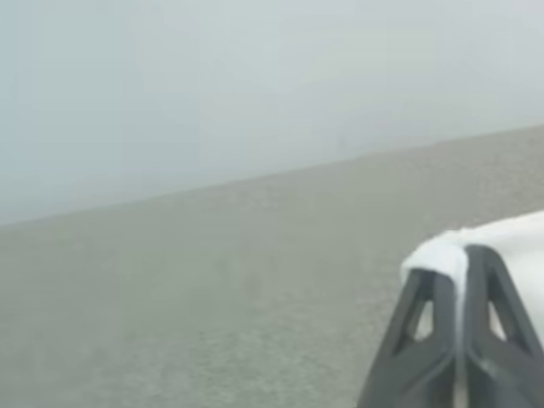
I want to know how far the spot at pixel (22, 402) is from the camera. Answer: roughly 24.0 centimeters
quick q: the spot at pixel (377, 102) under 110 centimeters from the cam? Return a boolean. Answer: true
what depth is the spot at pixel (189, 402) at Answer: roughly 22.0 centimeters
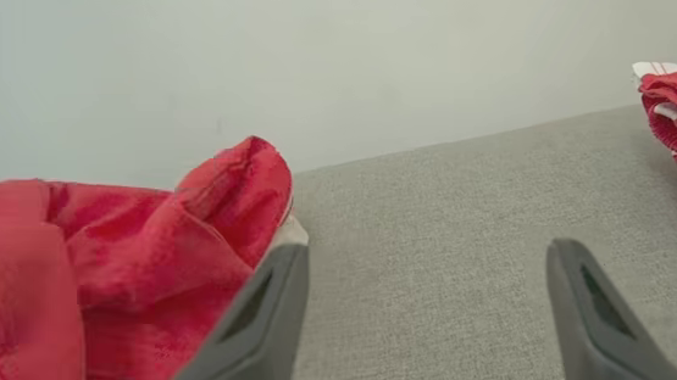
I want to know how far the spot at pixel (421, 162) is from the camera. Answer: roughly 42.1 centimeters
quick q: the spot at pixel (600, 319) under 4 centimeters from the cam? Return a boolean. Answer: false
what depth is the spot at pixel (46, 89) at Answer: roughly 63.2 centimeters
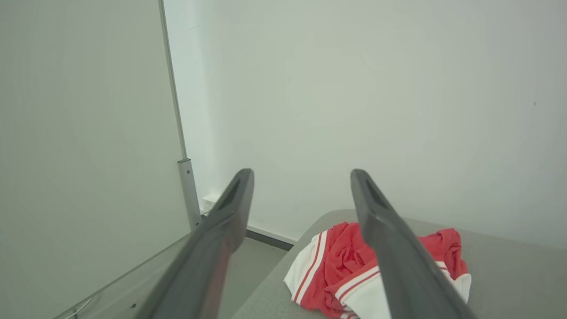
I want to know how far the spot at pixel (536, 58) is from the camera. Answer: roughly 43.1 centimeters
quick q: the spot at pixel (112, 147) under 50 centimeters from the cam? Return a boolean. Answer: false
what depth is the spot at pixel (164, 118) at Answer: roughly 80.4 centimeters
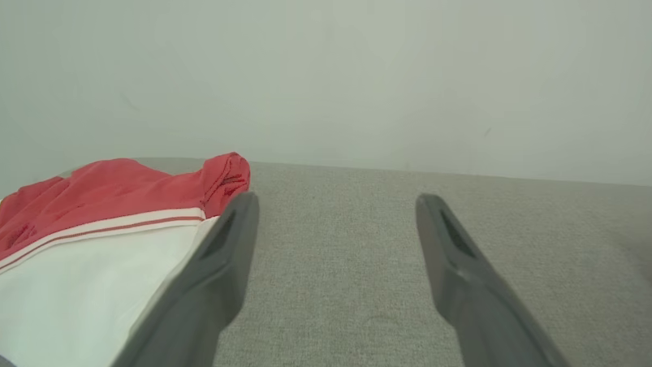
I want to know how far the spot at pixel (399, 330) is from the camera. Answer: roughly 24.7 centimeters
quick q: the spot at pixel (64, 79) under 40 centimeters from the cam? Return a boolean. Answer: false
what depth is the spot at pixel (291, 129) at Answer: roughly 62.5 centimeters
